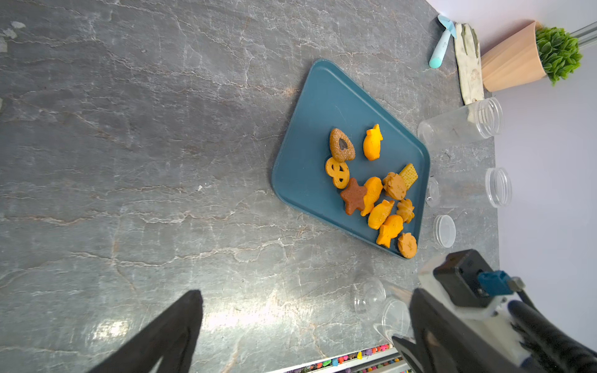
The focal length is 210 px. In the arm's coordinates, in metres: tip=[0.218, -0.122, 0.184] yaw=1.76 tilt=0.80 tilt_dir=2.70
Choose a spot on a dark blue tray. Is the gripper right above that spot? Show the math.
Dark blue tray: pixel (334, 104)
Where the gripper would land: (225, 252)
Error right in the image ≈ 0.153 m
Error up in the image ≈ 0.200 m
Image right, in the arm's axes = (cos(yaw), sin(yaw)) = (cos(1.76), sin(1.76)) = (-0.188, 0.982)
Image up, in the arm's axes = (-sin(yaw), cos(yaw)) = (-0.982, -0.188)
Move = error right * image right + error up * image up = 0.153 * (-0.188, 0.982) + 0.200 * (-0.982, -0.188) = (-0.225, 0.113) m
Target = tip + move = (0.218, -0.122) + (-0.225, 0.113) = (-0.007, -0.009) m
Length of the move = sqrt((-0.225)^2 + 0.113^2) = 0.252 m
Lined up (within 0.02 m)? 0.252 >= 0.02, so no
